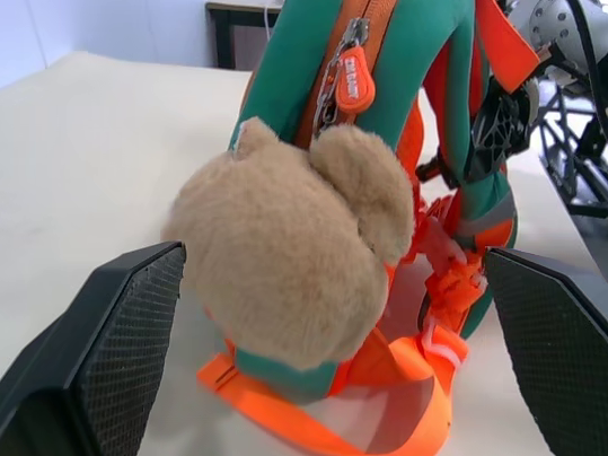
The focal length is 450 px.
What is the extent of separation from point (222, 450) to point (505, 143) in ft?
0.685

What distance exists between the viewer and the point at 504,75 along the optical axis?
200mm

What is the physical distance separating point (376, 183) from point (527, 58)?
10.8 centimetres

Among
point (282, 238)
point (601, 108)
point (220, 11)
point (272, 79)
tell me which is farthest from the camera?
point (220, 11)

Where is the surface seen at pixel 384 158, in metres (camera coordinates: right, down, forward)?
(0.026, -0.022, 0.143)

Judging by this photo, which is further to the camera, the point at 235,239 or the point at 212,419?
the point at 212,419

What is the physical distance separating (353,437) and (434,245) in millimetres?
111

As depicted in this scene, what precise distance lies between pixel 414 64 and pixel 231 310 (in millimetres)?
107

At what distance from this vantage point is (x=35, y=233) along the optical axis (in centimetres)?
36.7

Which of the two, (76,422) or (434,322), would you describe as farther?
(434,322)

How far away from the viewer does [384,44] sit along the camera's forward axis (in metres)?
0.158

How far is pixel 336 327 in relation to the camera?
0.459ft

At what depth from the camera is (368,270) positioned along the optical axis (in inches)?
5.59

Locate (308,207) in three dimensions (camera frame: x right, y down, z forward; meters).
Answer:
(0.001, -0.006, 0.137)

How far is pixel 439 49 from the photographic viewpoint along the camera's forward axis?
0.162 m

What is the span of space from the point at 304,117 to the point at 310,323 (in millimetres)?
93

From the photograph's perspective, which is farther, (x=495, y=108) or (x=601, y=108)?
(x=601, y=108)

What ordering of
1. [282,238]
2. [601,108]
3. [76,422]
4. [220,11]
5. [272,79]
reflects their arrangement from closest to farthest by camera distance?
1. [76,422]
2. [282,238]
3. [272,79]
4. [601,108]
5. [220,11]

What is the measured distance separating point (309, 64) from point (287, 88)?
1.3cm

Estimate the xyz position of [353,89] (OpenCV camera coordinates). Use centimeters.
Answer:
(1.7, -4.7, 15.3)

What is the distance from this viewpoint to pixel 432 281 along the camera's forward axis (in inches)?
9.78

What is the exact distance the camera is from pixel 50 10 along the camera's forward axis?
66.2cm

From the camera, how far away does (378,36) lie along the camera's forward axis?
159mm
